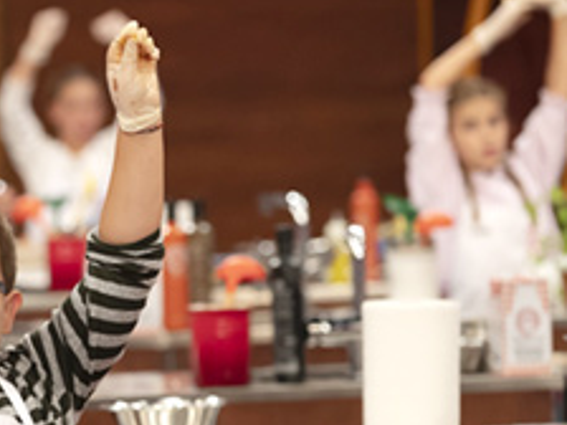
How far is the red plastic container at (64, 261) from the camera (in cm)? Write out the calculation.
Edges: (67, 232), (63, 290)
True size ≈ 16.8 cm
Size in pixels = √((67 − 63)² + (290 − 232)²) = 58 px
Focal length ≈ 4180 px
Depth = focal length × true size / size in pixels = 4180 × 16.8 / 58 = 1210.8 cm
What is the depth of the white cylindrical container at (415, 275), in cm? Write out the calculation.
Edges: (385, 272), (437, 272)
True size ≈ 12.7 cm
Size in pixels = 437 − 385 = 52 px
Depth = focal length × true size / size in pixels = 4180 × 12.7 / 52 = 1020.9 cm
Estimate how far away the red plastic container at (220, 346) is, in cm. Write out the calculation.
Edges: (219, 307), (219, 387)
True size ≈ 16.9 cm
Size in pixels = 387 − 307 = 80 px
Depth = focal length × true size / size in pixels = 4180 × 16.9 / 80 = 883.0 cm
